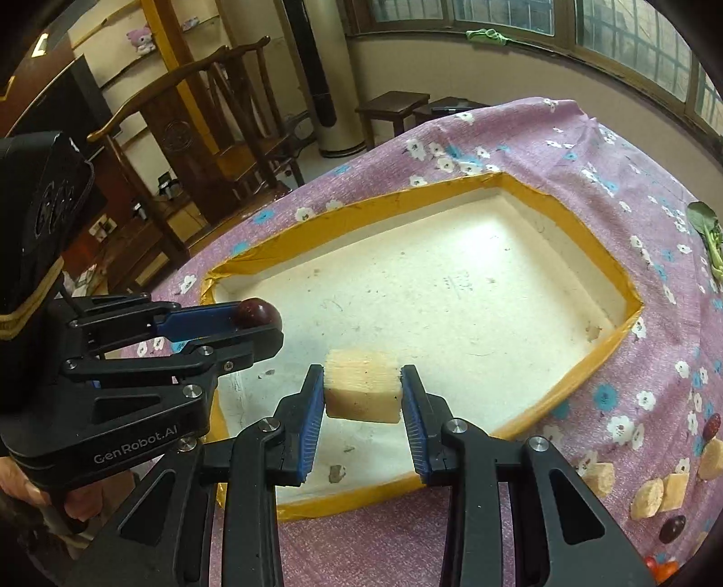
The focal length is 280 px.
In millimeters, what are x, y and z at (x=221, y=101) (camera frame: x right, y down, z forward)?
(-719, -1042, 1036)

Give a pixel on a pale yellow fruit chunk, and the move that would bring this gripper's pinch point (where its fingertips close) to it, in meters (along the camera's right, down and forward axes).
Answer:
(363, 384), offset (0.001, -0.002, -0.016)

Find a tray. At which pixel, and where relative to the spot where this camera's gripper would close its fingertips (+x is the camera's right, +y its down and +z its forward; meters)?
(583, 235), offset (0.173, -0.088, 0.030)

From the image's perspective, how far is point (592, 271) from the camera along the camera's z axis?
16.4 centimetres

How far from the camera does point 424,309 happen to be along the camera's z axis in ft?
0.64

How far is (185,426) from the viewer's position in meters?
0.07

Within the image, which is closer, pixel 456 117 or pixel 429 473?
pixel 429 473

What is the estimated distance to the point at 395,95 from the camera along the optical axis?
47.69 inches

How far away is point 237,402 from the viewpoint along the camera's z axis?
0.579 feet

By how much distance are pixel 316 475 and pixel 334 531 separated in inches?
1.56

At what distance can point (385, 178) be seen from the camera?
263 millimetres

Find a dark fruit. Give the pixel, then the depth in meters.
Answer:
(254, 312), 0.143 meters

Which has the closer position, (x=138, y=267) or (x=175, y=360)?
(x=175, y=360)

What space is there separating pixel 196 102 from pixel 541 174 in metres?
1.86

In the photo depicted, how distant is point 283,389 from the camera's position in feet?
0.59

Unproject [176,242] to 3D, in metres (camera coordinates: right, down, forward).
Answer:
(-0.577, -0.186, 0.730)

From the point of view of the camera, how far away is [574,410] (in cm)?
13.3

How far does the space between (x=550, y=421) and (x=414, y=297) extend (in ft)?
0.44

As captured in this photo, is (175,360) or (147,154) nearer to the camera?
(175,360)

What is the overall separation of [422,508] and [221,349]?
140mm
